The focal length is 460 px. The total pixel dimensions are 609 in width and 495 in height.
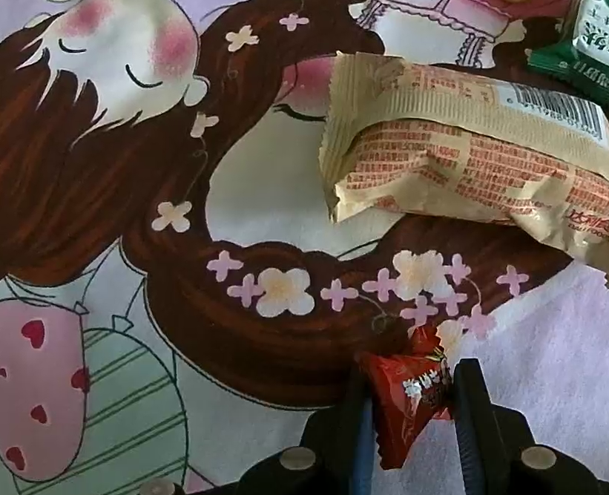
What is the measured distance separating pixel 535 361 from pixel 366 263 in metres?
0.059

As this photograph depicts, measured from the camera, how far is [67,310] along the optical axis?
0.134 metres

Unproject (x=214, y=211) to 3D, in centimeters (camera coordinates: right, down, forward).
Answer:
(-2.9, -1.1, 14.4)

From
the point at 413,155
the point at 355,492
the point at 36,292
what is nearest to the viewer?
the point at 355,492

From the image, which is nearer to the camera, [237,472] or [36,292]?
[237,472]

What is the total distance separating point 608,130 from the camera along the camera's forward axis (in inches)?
4.69

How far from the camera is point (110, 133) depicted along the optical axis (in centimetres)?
15.5

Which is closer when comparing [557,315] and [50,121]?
[557,315]

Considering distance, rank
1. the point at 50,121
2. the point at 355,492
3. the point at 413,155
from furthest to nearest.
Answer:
1. the point at 50,121
2. the point at 413,155
3. the point at 355,492

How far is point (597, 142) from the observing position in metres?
0.110

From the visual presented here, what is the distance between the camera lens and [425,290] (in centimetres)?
13.1

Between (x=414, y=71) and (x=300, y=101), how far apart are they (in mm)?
50

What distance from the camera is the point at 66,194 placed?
14.7cm

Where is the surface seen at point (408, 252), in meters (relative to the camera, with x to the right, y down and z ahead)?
(0.031, 0.002, 0.136)

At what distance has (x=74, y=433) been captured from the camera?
0.121 meters

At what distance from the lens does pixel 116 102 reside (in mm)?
160

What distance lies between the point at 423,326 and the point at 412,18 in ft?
0.411

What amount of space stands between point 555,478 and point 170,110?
6.32 inches

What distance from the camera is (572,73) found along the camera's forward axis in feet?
0.481

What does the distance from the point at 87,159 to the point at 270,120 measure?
69 mm

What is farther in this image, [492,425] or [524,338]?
[524,338]

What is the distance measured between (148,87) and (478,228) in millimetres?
132

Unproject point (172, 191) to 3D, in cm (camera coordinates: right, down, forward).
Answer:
(-4.4, -1.8, 14.7)
